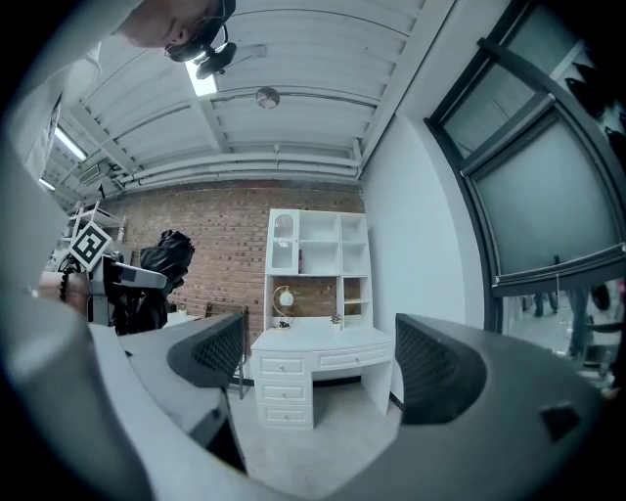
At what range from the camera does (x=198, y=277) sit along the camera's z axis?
60.01 inches

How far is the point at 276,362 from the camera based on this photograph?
2.727 ft

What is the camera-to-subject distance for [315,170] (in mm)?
1776

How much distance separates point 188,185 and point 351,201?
255.2 cm

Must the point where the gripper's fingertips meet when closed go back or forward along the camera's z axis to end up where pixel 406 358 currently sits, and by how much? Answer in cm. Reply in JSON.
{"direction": "back", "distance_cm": 4.1}

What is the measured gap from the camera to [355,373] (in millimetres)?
1354

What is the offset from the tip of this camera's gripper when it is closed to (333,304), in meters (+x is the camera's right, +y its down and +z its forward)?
(0.213, 0.642, 1.520)

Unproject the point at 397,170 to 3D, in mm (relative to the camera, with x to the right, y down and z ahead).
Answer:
(798, -715, 1241)

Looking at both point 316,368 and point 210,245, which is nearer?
point 316,368

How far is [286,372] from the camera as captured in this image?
81.8cm

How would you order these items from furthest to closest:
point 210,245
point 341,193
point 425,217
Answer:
1. point 341,193
2. point 210,245
3. point 425,217

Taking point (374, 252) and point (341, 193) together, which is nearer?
point (374, 252)

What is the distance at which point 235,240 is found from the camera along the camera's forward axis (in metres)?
1.698

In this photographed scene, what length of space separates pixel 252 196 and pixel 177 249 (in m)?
1.887

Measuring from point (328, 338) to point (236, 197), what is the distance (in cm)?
200.4

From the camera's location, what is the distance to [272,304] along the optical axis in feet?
5.089

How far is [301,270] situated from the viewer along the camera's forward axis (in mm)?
1474

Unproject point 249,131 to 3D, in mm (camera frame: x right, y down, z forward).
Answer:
(-846, -1465, 1554)

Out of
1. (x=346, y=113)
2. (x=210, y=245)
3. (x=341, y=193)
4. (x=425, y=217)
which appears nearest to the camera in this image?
(x=425, y=217)

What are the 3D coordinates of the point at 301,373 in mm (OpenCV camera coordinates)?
(-92, 885, 825)

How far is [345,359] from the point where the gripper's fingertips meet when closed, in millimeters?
1095

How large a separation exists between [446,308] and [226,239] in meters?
2.208

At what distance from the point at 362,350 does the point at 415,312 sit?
496 mm

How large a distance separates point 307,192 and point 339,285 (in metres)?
1.306

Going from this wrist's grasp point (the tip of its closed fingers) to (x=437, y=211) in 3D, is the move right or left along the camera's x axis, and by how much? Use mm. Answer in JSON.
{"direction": "right", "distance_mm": 829}

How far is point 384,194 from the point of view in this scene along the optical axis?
4.900 ft

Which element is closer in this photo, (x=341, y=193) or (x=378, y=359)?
(x=378, y=359)
